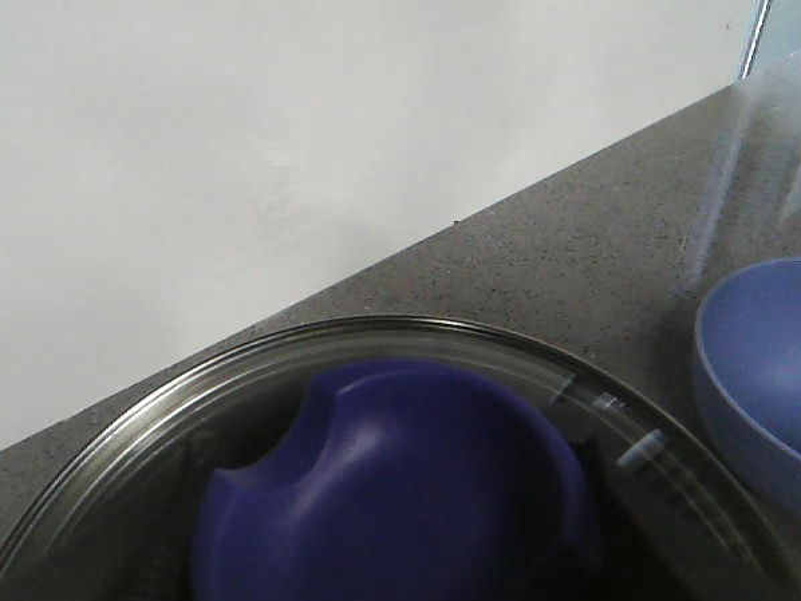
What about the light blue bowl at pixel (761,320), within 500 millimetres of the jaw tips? Yes
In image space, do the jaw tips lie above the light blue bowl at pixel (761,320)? No
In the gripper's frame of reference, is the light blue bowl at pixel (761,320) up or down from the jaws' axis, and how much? 59 millimetres down
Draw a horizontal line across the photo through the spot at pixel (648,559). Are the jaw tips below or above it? Above
